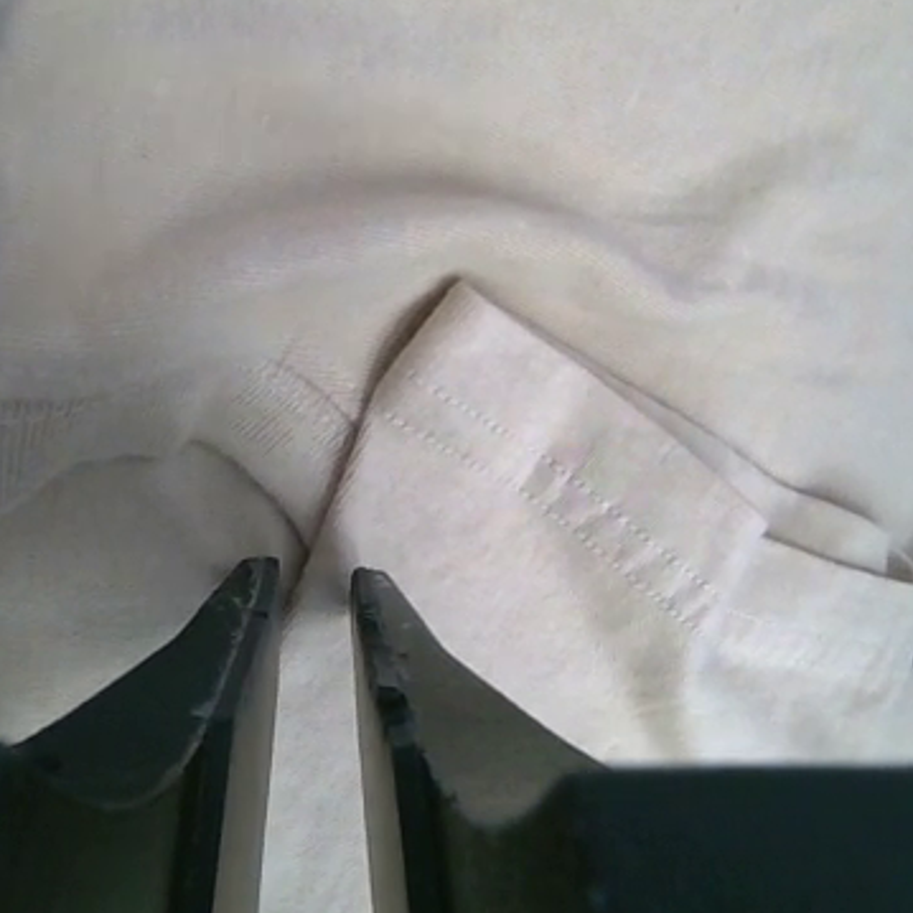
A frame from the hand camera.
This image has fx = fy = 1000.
[request] How big is the gap between the gripper tips and the cloth at pixel (596, 237)? Report lengths in inches. Just the number.
[reply] 2.8
